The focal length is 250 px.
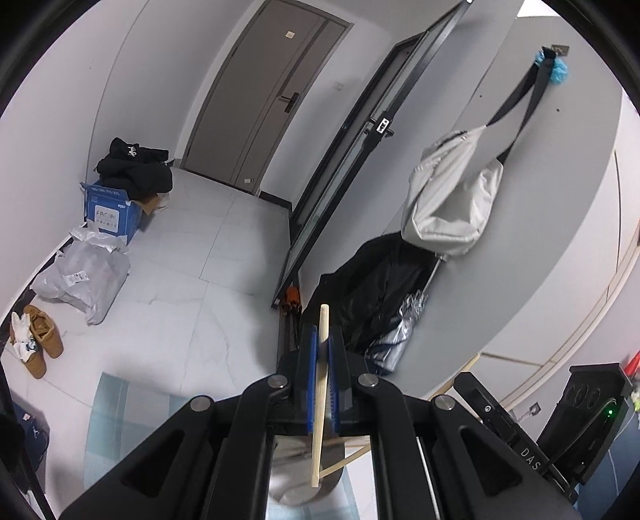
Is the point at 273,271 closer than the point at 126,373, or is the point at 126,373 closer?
the point at 126,373

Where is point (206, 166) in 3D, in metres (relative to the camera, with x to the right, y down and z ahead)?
(-1.111, -1.056, 2.083)

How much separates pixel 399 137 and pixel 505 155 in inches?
22.17

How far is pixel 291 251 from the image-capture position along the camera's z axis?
1.670 meters

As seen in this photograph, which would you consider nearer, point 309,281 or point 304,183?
point 309,281

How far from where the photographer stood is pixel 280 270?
61.15 inches

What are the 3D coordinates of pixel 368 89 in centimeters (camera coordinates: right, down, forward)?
(40.5, -153.7, 161.3)

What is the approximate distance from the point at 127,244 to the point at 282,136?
1660 millimetres

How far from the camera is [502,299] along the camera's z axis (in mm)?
370

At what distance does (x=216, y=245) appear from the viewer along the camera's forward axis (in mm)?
1411

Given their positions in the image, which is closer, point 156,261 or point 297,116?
point 156,261

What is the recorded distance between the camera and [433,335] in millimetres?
500

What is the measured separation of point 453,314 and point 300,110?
2173 mm

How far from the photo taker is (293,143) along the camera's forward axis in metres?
2.083

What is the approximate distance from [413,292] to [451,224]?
0.618 ft

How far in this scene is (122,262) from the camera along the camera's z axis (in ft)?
2.657

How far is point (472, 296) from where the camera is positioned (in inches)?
17.20

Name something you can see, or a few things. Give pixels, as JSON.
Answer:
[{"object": "thin round wooden chopstick", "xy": [320, 400]}]
